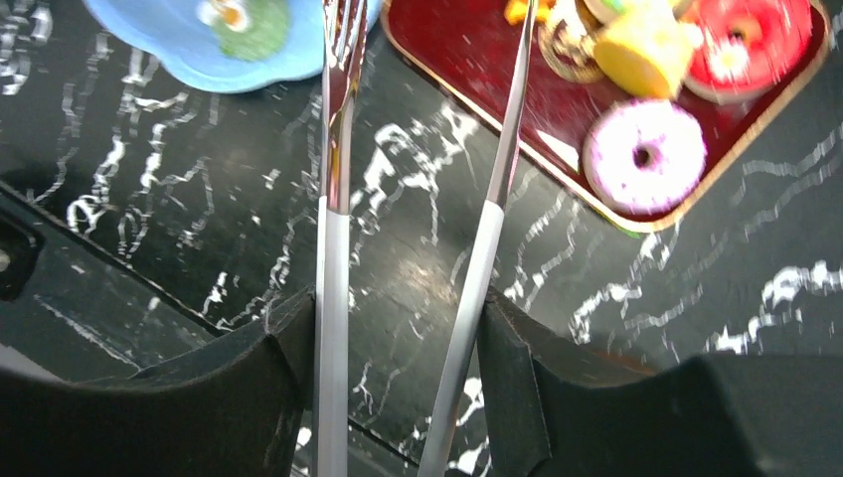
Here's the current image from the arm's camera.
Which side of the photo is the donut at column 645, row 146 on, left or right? Right.
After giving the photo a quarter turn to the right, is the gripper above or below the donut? Above.
